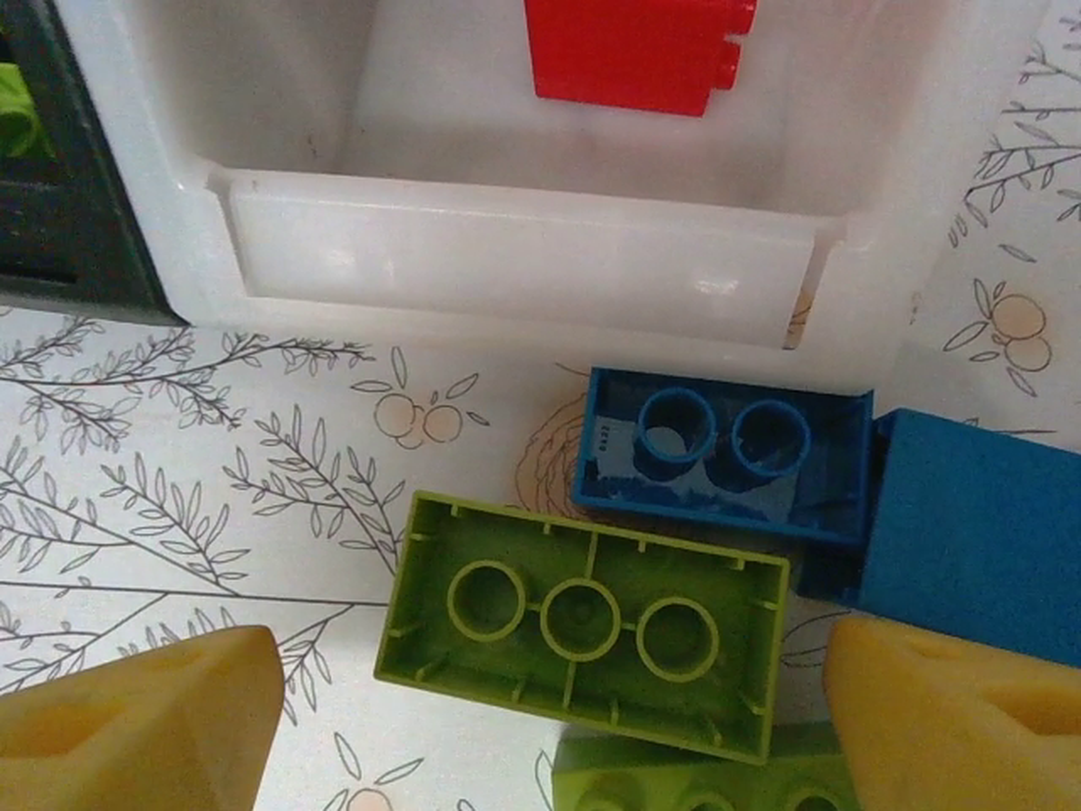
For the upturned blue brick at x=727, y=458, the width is 2.4 centimeters.
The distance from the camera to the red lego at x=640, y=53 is 12.9 centimeters.
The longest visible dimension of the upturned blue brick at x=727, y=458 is 4.7 centimeters.
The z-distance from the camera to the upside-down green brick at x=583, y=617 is 11.1 centimeters.
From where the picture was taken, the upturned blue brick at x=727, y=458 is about 11.1 centimeters away.
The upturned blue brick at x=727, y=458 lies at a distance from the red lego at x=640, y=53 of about 8.1 centimeters.
